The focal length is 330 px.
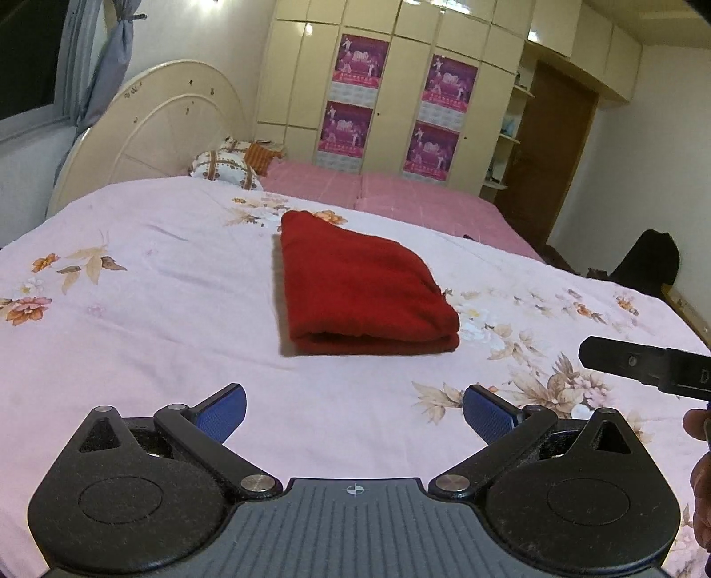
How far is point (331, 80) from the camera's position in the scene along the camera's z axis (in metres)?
2.317

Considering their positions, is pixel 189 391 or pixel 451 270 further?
pixel 451 270

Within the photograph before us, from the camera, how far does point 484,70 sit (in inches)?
85.05

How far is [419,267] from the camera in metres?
0.511

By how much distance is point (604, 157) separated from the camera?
255.9cm

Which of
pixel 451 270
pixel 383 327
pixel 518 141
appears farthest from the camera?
pixel 518 141

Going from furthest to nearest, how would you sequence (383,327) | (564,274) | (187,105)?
(187,105) > (564,274) > (383,327)

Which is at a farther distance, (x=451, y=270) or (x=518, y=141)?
(x=518, y=141)

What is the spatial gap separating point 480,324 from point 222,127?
2.165m

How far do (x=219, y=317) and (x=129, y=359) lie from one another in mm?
136

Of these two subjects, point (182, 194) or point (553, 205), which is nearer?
point (182, 194)

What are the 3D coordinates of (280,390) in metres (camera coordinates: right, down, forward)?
(-0.083, 0.089, 0.357)

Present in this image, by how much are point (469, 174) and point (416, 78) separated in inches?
39.67

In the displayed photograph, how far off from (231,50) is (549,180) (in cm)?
338.4

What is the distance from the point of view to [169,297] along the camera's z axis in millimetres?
431

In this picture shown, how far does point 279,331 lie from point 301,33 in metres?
2.866

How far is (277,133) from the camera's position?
2600mm

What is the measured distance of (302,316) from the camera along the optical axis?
0.392 metres

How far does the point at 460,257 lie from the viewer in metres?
0.723

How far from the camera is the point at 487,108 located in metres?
2.373

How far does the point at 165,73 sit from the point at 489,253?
160.4cm

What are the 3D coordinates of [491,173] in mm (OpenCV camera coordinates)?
(1441, -1455, 3129)

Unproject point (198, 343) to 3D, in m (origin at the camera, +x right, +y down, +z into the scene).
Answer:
(-0.194, 0.041, 0.381)
